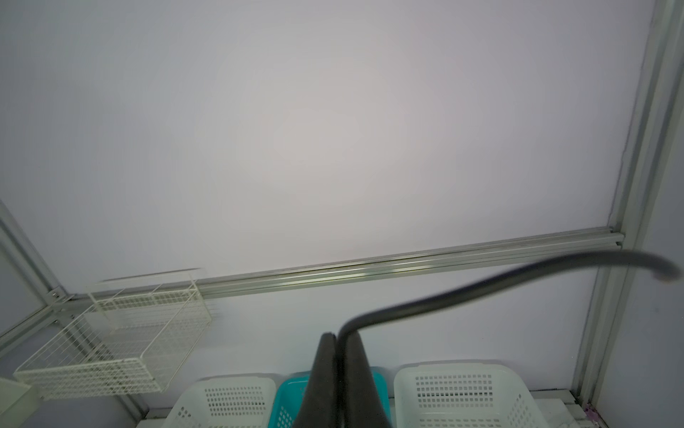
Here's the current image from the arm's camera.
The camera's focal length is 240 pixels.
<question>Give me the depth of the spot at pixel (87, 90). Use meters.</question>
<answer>~0.399 meters</answer>
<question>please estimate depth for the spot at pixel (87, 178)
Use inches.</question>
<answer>~18.1 inches</answer>
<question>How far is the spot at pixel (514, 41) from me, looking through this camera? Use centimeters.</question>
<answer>~33.4 centimeters</answer>
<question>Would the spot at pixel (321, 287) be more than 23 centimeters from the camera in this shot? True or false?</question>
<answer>True</answer>
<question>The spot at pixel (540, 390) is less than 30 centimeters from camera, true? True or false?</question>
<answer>False</answer>
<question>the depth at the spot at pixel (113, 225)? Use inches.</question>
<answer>~19.6 inches</answer>
